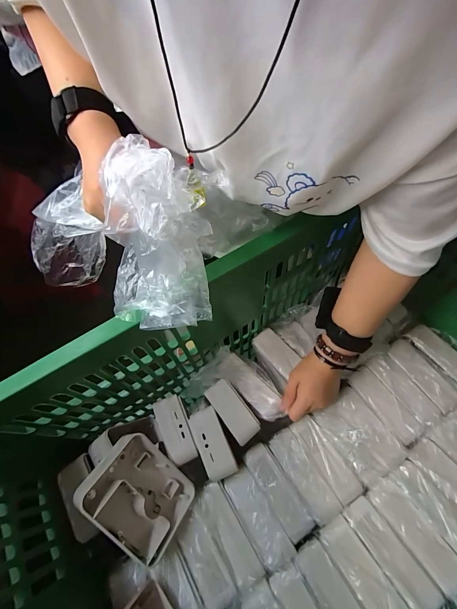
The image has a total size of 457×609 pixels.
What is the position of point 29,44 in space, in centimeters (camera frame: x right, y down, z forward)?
(-72.0, -94.2, 98.2)

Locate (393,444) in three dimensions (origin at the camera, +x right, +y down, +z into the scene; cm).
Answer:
(24.8, 21.0, 40.9)

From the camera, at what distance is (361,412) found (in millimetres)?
429

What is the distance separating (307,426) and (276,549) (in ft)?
0.524

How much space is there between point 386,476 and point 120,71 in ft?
1.847

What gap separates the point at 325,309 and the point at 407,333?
187mm

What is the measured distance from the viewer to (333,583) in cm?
33.7

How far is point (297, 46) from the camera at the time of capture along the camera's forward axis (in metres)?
0.139

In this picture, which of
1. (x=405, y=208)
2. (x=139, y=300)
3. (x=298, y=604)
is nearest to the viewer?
(x=405, y=208)

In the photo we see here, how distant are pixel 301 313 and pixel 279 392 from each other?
0.509ft

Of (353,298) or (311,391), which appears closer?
(353,298)

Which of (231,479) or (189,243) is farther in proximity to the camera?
(231,479)

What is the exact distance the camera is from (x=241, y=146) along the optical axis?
0.204 metres

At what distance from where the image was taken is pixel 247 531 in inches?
14.52

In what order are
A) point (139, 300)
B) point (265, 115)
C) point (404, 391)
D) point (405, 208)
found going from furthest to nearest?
1. point (404, 391)
2. point (139, 300)
3. point (405, 208)
4. point (265, 115)

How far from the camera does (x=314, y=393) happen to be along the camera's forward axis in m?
0.395

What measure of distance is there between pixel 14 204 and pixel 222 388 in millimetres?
982

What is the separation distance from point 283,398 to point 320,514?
0.159 meters

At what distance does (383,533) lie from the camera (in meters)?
0.355

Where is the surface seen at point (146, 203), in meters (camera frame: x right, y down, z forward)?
(-0.066, -0.081, 0.219)

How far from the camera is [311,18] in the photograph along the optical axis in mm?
127

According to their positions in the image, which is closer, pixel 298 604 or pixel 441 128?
pixel 441 128

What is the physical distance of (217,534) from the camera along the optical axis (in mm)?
367
